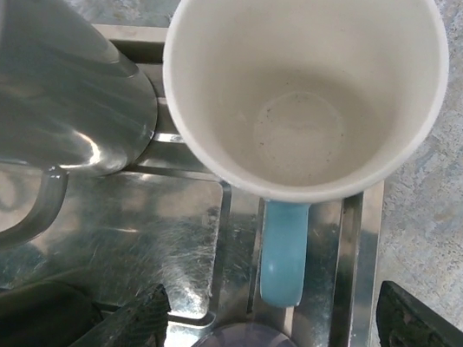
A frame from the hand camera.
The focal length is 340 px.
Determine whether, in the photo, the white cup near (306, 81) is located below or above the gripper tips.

above

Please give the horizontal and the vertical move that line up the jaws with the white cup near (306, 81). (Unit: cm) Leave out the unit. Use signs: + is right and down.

(1.8, -3.9)

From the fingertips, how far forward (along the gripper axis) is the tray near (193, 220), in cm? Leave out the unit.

10.0

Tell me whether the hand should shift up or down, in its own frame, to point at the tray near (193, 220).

down

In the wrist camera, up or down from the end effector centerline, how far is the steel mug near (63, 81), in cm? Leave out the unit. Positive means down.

-5.0

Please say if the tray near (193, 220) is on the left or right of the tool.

left

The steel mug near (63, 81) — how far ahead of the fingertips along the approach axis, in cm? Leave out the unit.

5.8

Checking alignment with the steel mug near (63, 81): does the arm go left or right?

left

